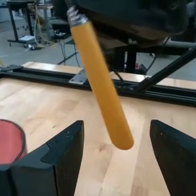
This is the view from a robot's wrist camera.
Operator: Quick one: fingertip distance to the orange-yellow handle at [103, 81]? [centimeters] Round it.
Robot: 3
